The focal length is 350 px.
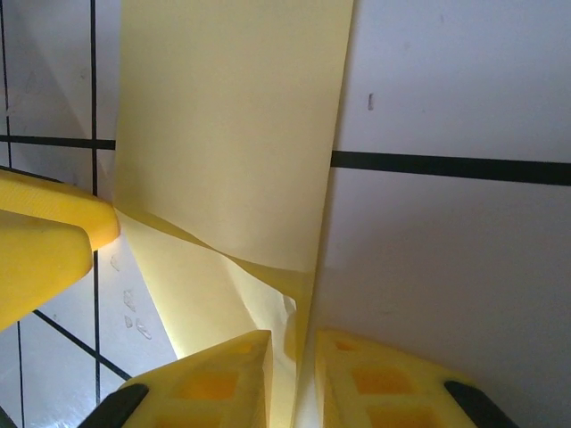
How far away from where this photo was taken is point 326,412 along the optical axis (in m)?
0.072

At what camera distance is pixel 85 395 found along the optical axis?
18.0cm

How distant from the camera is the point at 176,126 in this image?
119 mm

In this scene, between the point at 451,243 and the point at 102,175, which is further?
the point at 102,175

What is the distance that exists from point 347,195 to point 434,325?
3.5 centimetres

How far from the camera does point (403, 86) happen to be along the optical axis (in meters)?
0.076

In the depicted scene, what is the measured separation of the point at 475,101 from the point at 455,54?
10 millimetres

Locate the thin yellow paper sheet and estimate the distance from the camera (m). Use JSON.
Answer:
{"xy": [232, 125], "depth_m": 0.105}

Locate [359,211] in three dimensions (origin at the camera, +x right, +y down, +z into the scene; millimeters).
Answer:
(18, -1, 84)

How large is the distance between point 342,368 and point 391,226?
3.3 centimetres

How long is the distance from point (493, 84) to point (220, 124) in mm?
72

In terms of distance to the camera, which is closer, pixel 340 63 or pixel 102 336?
pixel 340 63

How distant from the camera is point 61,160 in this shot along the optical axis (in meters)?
0.171

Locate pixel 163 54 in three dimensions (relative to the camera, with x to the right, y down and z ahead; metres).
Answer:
(-0.042, -0.056, 0.120)

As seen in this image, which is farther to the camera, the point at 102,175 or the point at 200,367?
the point at 102,175

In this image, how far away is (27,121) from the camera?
0.625 feet

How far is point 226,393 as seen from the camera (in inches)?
2.81

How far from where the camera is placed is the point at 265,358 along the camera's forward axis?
79 mm
